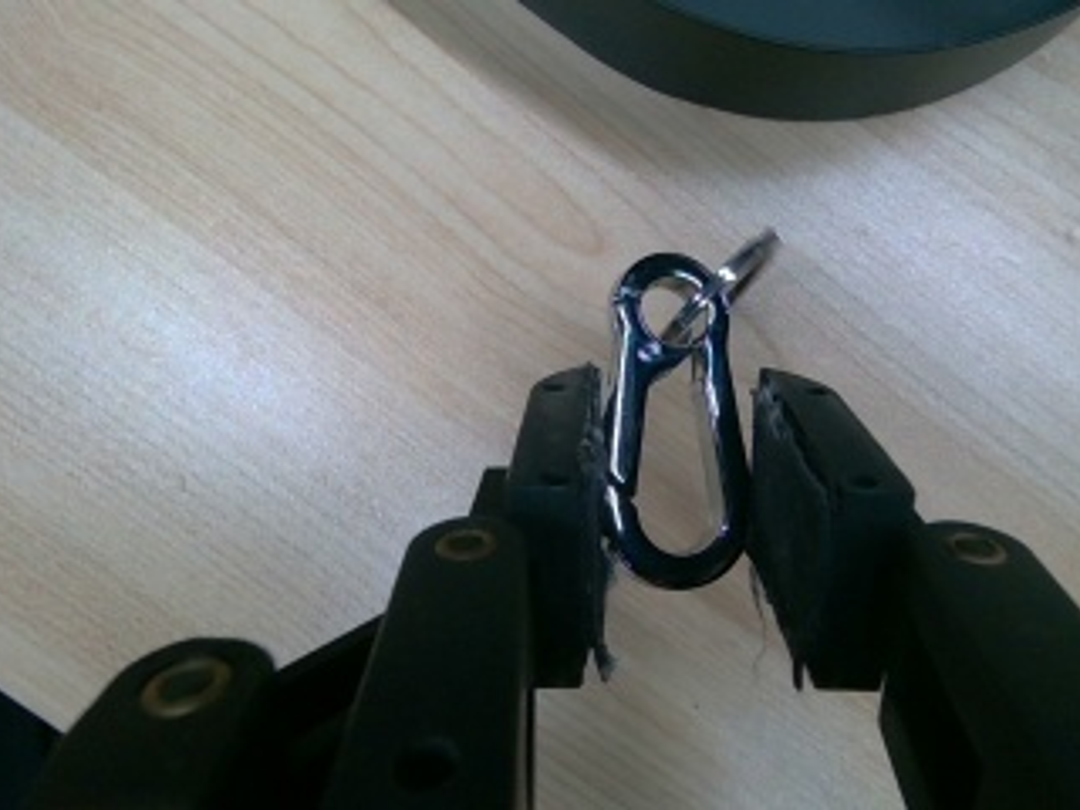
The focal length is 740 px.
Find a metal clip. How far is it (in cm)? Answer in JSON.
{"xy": [693, 335], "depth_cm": 9.3}
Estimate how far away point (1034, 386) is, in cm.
14.1
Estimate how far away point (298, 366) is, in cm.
13.9
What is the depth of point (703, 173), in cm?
13.9
